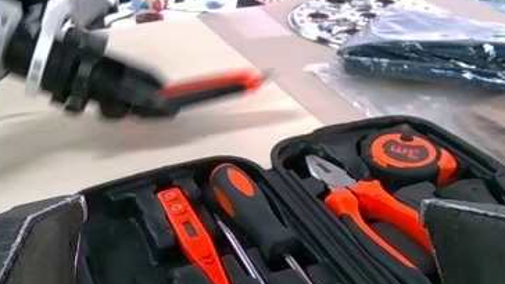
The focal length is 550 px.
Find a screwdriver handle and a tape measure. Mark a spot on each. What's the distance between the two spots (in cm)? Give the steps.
Screwdriver handle: at (239, 194), depth ≈ 34.9 cm
Tape measure: at (401, 158), depth ≈ 38.4 cm
Offset across the image ≈ 11.8 cm
Depth offset = 38.4 − 34.9 = 3.5 cm
Total distance = √(offset across the image² + depth offset²) = √(11.8² + 3.5²) = 12.3 cm
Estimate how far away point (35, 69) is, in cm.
41.1
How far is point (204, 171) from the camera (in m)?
0.386
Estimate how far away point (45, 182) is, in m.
0.413
